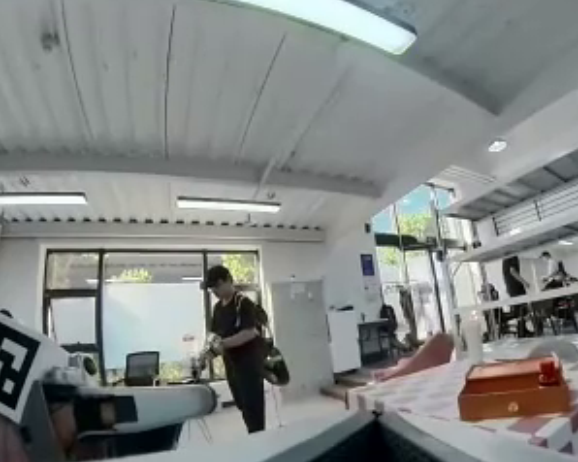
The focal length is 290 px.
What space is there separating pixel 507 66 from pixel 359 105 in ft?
4.409

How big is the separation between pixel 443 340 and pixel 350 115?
2.190m

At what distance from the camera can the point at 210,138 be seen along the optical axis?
9.672ft

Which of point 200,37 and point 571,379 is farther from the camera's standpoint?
point 200,37

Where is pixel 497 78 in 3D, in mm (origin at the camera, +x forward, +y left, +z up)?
(2015, -1707, 1426)

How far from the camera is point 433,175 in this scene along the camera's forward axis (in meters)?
3.149

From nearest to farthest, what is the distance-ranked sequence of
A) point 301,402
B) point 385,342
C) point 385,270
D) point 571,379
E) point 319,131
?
point 571,379, point 319,131, point 301,402, point 385,342, point 385,270

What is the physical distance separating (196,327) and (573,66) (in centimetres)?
568.3

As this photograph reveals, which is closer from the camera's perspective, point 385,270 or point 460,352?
point 460,352

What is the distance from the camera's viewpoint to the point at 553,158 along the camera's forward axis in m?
1.355

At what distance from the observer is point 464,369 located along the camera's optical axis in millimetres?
923

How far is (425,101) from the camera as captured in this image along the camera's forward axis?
2.427 m

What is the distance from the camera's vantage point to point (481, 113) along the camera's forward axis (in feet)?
7.249

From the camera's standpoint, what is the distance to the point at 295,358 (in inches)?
172.22

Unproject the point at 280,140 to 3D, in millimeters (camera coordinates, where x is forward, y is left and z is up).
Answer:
(3038, 109, 915)

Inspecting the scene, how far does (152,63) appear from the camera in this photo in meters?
2.047

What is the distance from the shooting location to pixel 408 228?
622.2 cm

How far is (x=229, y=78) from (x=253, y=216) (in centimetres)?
277.1

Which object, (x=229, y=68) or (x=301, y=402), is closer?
(x=229, y=68)

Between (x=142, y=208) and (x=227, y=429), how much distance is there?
10.322 feet

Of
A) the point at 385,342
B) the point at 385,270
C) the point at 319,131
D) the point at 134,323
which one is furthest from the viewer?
the point at 385,270

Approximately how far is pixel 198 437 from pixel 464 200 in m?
3.635

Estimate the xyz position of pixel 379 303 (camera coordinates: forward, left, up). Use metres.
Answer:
(5.469, -1.739, -1.440)
